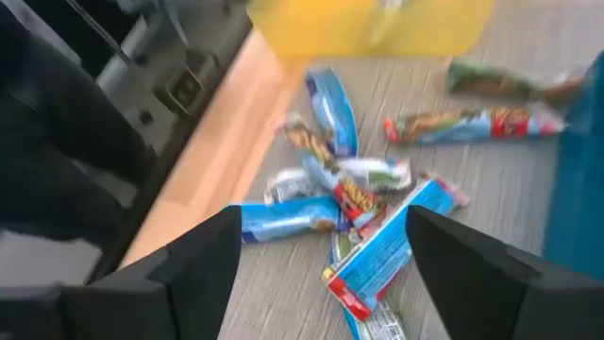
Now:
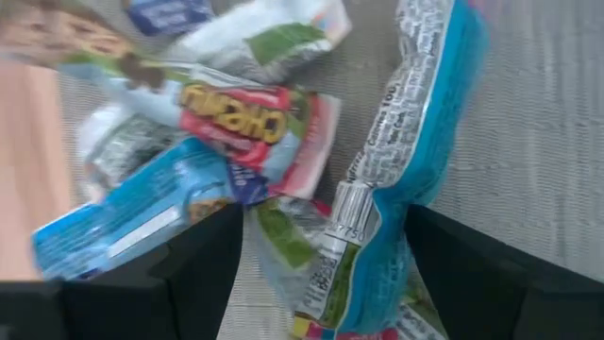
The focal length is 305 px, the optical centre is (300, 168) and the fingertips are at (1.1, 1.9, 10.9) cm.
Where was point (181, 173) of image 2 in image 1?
[320, 207]
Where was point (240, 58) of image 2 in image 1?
[362, 176]
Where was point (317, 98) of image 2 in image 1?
[386, 204]
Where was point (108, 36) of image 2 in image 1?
[325, 150]
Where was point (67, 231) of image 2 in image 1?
[251, 211]
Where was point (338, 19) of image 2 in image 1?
[407, 178]
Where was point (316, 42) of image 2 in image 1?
[394, 184]
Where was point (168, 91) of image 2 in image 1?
[337, 176]
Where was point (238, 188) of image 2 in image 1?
[339, 222]
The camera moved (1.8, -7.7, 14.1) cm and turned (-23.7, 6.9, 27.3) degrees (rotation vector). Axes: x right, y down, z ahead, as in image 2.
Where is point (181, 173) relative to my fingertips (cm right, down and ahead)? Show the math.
In image 1: (320, 207)
Lens distortion: small
Without the rotation = (320, 207) rotated by (23.7, -6.9, -27.3) degrees = (270, 78)
Disparity in y = 78 - 173 = -95 px
Pixels from centre = 78 - 168 = -90 px
Depth = (focal length × move down - pixels from centre × move ahead) / disparity = (305 × (-7.7) - (-90) × 14.1) / (-95) = (-2348.5 - (-1269)) / (-95) = -1079.5 / (-95) = 11.4 cm
Right of the camera = (x - centre x) × depth / focal length = (181 - 300) × 11.4 / 305 = -4.4 cm
Down from the camera = (y - centre y) × depth / focal length = (173 - 168) × 11.4 / 305 = 0.2 cm
From the fingertips = (right, down, depth) - fingertips = (-4.4, 0.2, 11.4) - (1.1, 1.9, 10.9) = (-5.5, -1.7, 0.5) cm
Between the fingers? no
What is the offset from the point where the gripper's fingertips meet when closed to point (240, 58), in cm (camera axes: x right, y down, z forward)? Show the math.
In image 1: (362, 176)
Lens distortion: small
Without the rotation = (362, 176) rotated by (23.7, -6.9, -27.3) degrees = (294, 25)
Disparity in x = 294 - 240 = 54 px
Pixels from centre = 294 - 300 = -6 px
Depth = (focal length × move right - pixels from centre × move ahead) / disparity = (305 × 1.8 - (-6) × 14.1) / 54 = (549 - (-84.6)) / 54 = 633.6 / 54 = 11.7 cm
Right of the camera = (x - centre x) × depth / focal length = (240 - 300) × 11.7 / 305 = -2.3 cm
Down from the camera = (y - centre y) × depth / focal length = (58 - 168) × 11.7 / 305 = -4.2 cm
From the fingertips = (right, down, depth) - fingertips = (-2.3, -4.2, 11.7) - (1.1, 1.9, 10.9) = (-3.4, -6.1, 0.8) cm
Between the fingers? no
